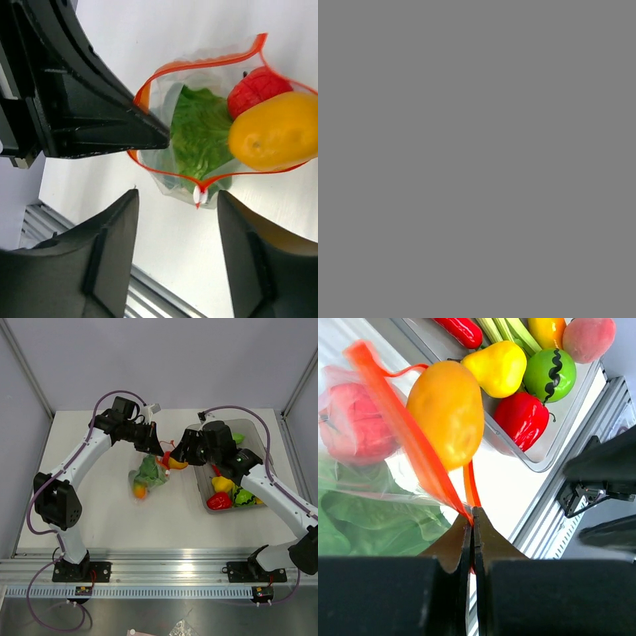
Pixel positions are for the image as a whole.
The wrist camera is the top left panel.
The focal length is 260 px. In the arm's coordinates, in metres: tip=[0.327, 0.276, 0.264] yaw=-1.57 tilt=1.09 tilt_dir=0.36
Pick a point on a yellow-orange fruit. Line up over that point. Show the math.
Yellow-orange fruit: at (285, 130)
Going straight down, the gripper lands at: (282, 192)
Offset right in the picture ≈ 0.047 m
Offset up in the picture ≈ 0.044 m
Picture right, in the arm's axes = (cos(yaw), sin(yaw)) = (cos(-1.57), sin(-1.57)) = (0.001, -1.000)
Picture up, in the arm's axes = (-sin(yaw), cos(yaw)) = (1.000, 0.001)
Move = offset right × picture right + offset up × picture up = 0.047 × (0.001, -1.000) + 0.044 × (1.000, 0.001) = (0.044, -0.047) m
Goal = tip + move = (0.327, 0.276) + (0.044, -0.047) = (0.371, 0.229) m
Distance to move = √(0.044² + (-0.047)²) = 0.064 m
Lined up to begin with (within 0.02 m)? 0.064 ≥ 0.02, so no
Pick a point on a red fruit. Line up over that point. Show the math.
Red fruit: at (257, 91)
Going straight down, the gripper lands at: (282, 192)
Offset right in the picture ≈ 0.015 m (measured parallel to the ground, though from here the point appears left of the landing spot)
Offset up in the picture ≈ 0.094 m
Picture right, in the arm's axes = (cos(yaw), sin(yaw)) = (cos(-1.57), sin(-1.57)) = (0.001, -1.000)
Picture up, in the arm's axes = (-sin(yaw), cos(yaw)) = (1.000, 0.001)
Move = offset right × picture right + offset up × picture up = 0.015 × (0.001, -1.000) + 0.094 × (1.000, 0.001) = (0.094, -0.015) m
Goal = tip + move = (0.327, 0.276) + (0.094, -0.015) = (0.421, 0.261) m
Distance to move = √(0.094² + (-0.015)²) = 0.095 m
Lined up to begin with (within 0.02 m)? 0.095 ≥ 0.02, so no
